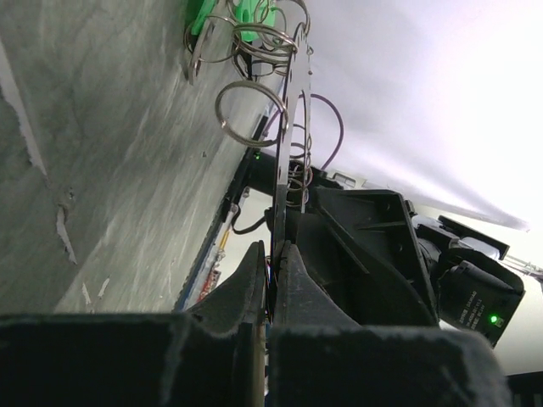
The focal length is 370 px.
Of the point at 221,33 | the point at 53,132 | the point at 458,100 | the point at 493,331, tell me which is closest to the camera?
the point at 53,132

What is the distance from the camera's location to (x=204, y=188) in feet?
0.96

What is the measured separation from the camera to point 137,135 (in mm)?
115

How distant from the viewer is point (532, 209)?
0.87 meters

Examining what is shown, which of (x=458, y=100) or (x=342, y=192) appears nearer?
(x=342, y=192)

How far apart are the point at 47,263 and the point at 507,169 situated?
3.065ft

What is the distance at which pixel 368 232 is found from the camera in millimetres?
226

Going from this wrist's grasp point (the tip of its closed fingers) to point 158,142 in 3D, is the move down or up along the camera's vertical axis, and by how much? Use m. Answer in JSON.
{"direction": "up", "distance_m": 0.041}

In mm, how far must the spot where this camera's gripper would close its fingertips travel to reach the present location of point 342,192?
92

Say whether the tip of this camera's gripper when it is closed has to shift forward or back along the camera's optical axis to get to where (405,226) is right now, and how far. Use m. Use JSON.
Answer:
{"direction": "forward", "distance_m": 0.091}

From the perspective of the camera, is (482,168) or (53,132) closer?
(53,132)

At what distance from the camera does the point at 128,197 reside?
0.13 metres

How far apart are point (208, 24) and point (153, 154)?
0.05 m

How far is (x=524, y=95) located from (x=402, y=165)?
0.29 metres

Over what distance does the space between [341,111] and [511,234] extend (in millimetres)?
596

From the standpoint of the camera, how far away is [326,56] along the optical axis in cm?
72.6

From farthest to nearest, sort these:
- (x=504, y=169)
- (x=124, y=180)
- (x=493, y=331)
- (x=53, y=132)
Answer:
(x=504, y=169), (x=493, y=331), (x=124, y=180), (x=53, y=132)

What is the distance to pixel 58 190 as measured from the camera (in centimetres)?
8.3

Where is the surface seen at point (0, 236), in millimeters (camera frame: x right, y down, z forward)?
(-49, 6, 69)

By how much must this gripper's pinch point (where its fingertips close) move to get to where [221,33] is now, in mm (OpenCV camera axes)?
(-25, -94, 14)

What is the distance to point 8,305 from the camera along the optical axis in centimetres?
8.1

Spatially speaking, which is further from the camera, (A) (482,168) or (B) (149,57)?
(A) (482,168)

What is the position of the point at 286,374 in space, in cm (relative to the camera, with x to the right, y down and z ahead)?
(0.1, 1.4, 3.1)

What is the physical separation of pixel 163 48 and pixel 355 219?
0.15 m

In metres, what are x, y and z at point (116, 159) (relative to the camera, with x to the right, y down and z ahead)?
(-0.044, -0.012, 0.107)

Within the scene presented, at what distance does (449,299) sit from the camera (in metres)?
0.29

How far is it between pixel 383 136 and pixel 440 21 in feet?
0.89
